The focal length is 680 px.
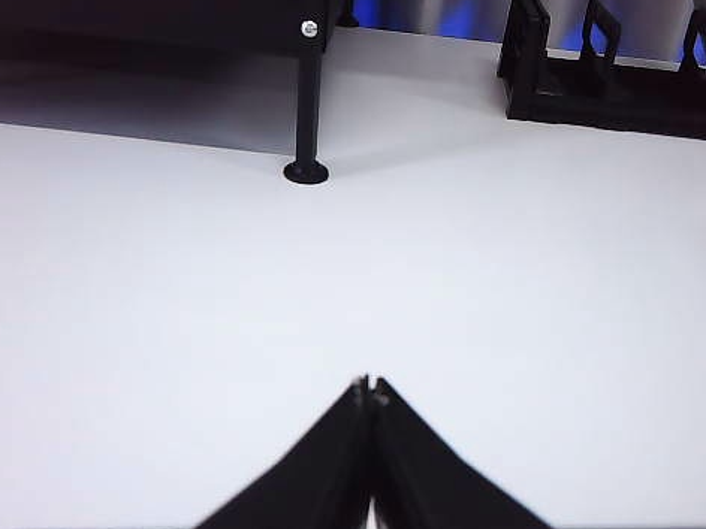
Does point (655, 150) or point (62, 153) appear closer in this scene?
point (62, 153)

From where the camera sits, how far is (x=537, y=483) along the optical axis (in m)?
0.252

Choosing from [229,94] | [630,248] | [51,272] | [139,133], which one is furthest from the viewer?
[229,94]

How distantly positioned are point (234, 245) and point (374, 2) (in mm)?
456

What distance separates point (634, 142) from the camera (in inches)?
20.70

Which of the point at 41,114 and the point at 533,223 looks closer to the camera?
the point at 533,223

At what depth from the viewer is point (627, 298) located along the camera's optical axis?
1.161ft

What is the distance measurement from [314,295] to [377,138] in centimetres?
19.6

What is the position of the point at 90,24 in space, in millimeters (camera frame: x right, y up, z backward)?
(-144, 132, -380)

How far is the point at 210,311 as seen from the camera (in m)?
0.319

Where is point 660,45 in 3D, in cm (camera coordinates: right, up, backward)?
(32.2, 23.0, -70.8)

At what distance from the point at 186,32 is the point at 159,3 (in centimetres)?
1.9

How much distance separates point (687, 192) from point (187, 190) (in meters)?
0.333

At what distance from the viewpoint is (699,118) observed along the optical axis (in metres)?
0.535

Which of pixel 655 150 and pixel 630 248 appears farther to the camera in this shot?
pixel 655 150

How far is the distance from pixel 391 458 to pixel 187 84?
0.504 meters

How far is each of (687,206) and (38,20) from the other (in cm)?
41.0

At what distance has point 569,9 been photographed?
70.3cm

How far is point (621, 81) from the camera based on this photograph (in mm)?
586

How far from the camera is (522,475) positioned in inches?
10.02

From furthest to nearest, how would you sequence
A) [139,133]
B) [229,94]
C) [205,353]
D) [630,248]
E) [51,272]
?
1. [229,94]
2. [139,133]
3. [630,248]
4. [51,272]
5. [205,353]

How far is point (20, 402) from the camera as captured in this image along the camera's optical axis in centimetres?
26.6

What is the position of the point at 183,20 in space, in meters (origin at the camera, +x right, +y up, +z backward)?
(-0.093, 0.134, -0.375)
